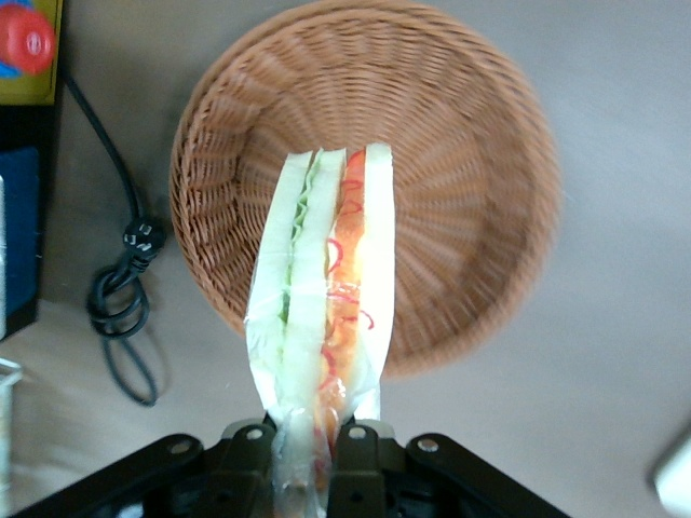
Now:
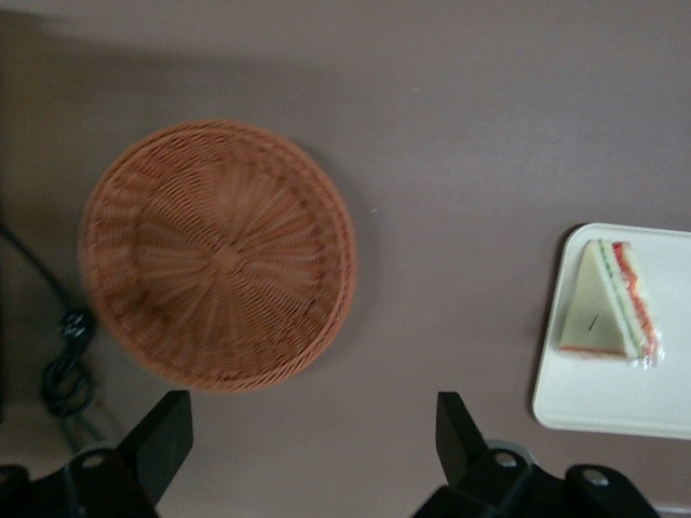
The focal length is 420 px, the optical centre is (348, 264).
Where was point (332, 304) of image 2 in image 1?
[482, 309]
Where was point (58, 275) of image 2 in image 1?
[132, 166]
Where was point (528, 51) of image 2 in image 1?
out of view
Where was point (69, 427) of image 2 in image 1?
[112, 349]
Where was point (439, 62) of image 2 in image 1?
out of view
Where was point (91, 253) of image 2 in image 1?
[188, 154]
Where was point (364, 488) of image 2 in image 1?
hidden
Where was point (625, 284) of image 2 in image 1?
out of view
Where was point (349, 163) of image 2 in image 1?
[565, 122]
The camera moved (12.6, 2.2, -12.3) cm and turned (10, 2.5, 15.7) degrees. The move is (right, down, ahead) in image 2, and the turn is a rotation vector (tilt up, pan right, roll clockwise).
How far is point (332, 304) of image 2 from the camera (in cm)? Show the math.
Same point in image 1: (482, 309)
Lens distortion: small
Without the rotation = (482, 309) rotated by (-10, -2.5, -15.7) degrees = (483, 347)
Shift in x = 483 − 332 = 151 px
Pixels from centre = 483 − 348 = 135 px
Depth = (focal length × move right − pixels from centre × move ahead) / shift = (420 × 12.6 − 135 × (-12.3)) / 151 = (5292 − (-1660.5)) / 151 = 6952.5 / 151 = 46.0 cm
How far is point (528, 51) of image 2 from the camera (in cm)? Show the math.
Same point in image 1: out of view, so can't triangulate
Depth ≈ 45.5 cm
